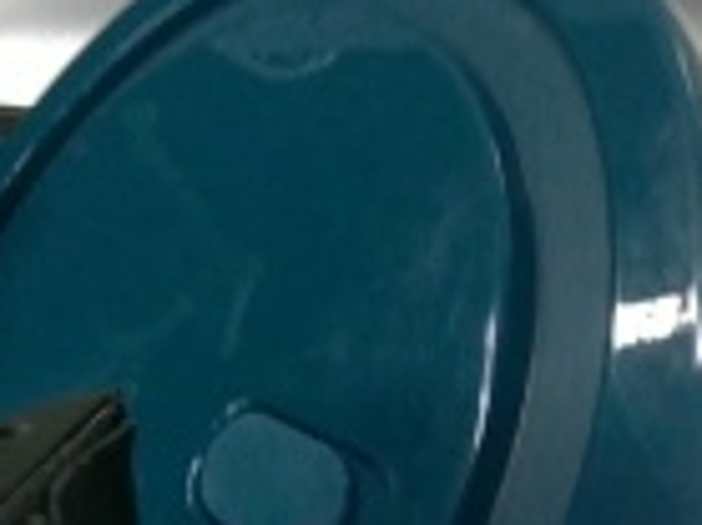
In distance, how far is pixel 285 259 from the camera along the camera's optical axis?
0.394ft

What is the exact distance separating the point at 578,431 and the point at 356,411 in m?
0.025

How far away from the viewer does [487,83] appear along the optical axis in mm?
113

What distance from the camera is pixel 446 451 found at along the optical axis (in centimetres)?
9.4

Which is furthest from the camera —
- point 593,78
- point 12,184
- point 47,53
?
point 47,53

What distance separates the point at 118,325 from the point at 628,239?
71mm

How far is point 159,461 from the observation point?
10.7 centimetres

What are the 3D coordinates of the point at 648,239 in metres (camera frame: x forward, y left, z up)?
(0.090, -0.025, 0.002)

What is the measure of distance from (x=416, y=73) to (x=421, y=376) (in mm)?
36

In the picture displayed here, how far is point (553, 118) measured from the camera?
10.5 cm

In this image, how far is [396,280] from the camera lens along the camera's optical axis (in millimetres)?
109

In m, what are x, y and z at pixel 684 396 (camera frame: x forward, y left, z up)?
(0.081, -0.026, -0.010)

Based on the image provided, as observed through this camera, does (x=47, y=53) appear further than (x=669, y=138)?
Yes

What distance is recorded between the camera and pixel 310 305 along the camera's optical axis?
4.61 inches

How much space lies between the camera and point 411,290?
10.7 cm

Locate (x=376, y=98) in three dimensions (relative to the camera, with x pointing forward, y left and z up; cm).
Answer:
(12.4, -0.3, 1.8)

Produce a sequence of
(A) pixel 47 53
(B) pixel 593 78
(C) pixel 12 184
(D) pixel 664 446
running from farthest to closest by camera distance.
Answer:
(A) pixel 47 53 → (C) pixel 12 184 → (B) pixel 593 78 → (D) pixel 664 446

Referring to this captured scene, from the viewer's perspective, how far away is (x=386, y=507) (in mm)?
97

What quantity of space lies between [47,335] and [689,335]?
3.70 inches

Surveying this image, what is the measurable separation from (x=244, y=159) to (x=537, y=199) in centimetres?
4.7
